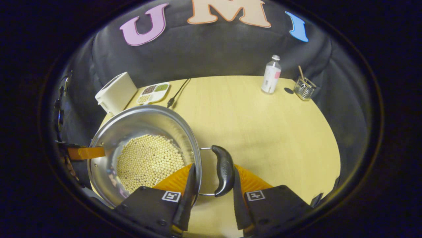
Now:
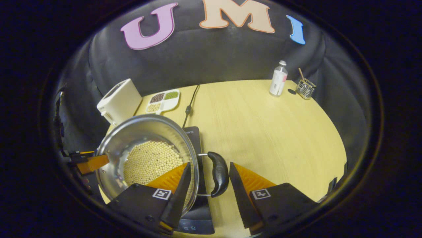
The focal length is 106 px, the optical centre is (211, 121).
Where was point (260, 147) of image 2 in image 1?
[233, 145]
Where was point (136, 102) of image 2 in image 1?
[131, 93]
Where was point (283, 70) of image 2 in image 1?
[276, 66]
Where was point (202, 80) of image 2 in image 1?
[193, 74]
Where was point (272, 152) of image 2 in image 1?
[246, 152]
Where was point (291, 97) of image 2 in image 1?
[286, 96]
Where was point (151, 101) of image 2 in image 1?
[143, 93]
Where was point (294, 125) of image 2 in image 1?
[281, 125]
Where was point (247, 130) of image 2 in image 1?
[223, 125]
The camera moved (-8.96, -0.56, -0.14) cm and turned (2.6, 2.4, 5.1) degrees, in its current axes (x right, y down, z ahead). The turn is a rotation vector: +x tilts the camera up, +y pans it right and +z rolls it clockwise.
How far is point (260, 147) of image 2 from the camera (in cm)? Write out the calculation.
In image 1: (233, 145)
Lens distortion: too large to triangulate
Depth by eye: about 27.5 cm
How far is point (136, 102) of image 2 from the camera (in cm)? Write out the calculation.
In image 1: (131, 93)
Lens distortion: too large to triangulate
Depth by eye: about 39.9 cm
